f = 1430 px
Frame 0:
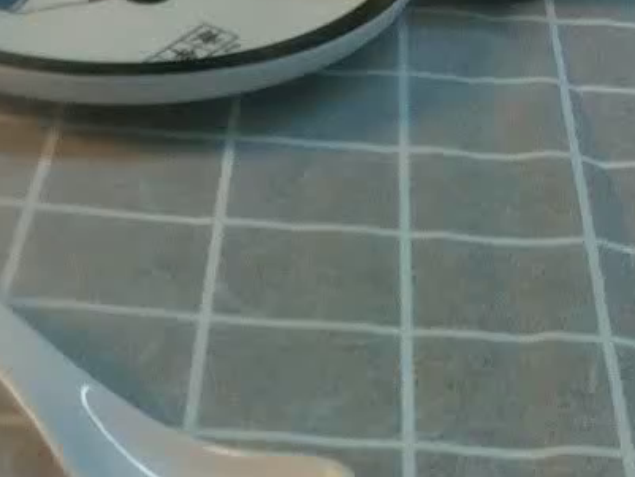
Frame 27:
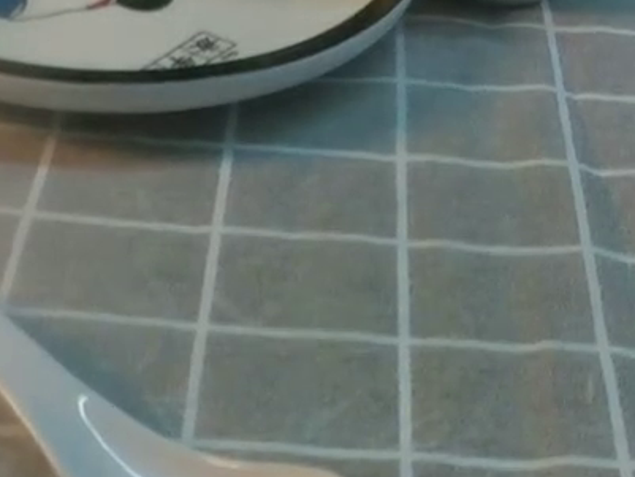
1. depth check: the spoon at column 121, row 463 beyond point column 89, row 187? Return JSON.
{"value": false}
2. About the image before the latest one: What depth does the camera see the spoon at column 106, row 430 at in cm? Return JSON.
{"value_cm": 29.5}
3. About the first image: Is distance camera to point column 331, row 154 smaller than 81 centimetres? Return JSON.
{"value": true}
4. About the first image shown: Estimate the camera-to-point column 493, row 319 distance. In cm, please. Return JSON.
{"value_cm": 34.9}
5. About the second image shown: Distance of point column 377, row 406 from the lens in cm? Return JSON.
{"value_cm": 32.5}
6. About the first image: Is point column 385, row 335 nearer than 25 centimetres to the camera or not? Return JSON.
{"value": false}
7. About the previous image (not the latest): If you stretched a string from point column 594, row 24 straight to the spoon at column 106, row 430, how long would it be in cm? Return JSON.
{"value_cm": 24.6}
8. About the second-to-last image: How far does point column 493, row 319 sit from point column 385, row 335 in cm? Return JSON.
{"value_cm": 2.8}
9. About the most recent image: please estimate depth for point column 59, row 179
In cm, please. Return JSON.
{"value_cm": 38.9}
